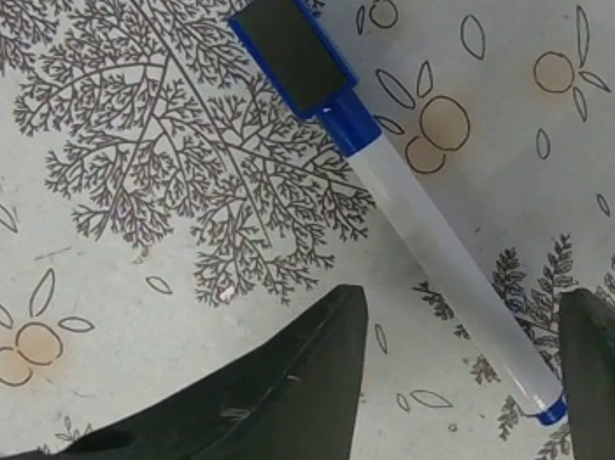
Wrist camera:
**Question:** Point (507, 140) nearer to the lens than point (298, 432)?
**Answer:** Nope.

**Question:** Point (270, 457) nearer to the lens than point (540, 6)?
**Answer:** Yep.

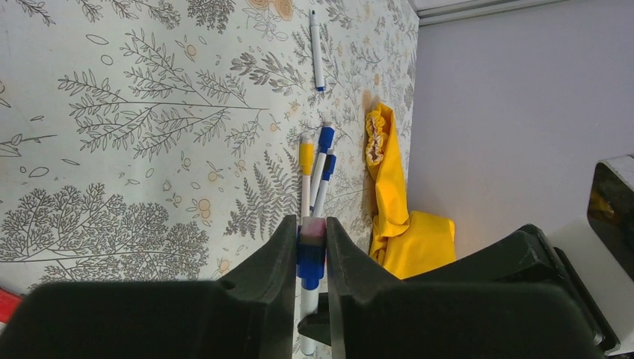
**Question:** Point (200, 49) nearer to the lens than point (226, 269)?
**Answer:** Yep.

**Question:** Point (421, 209) nearer to the lens than point (439, 257)?
**Answer:** Nope.

